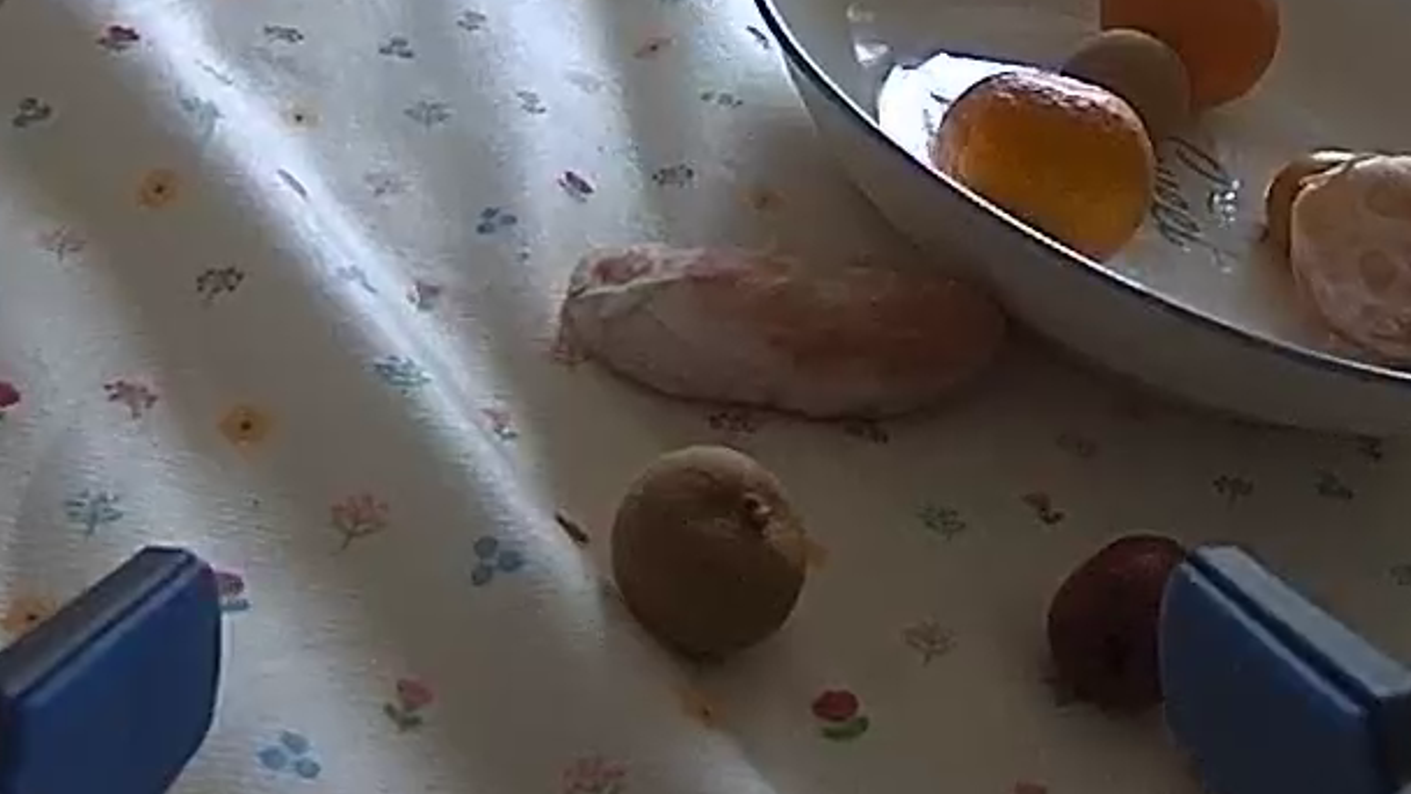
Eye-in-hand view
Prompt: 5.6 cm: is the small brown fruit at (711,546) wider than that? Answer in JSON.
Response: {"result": false}

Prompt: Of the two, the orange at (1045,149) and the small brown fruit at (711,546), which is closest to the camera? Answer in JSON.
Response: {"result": "small brown fruit"}

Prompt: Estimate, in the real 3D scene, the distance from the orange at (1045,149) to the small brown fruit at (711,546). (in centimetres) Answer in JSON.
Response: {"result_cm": 11.0}

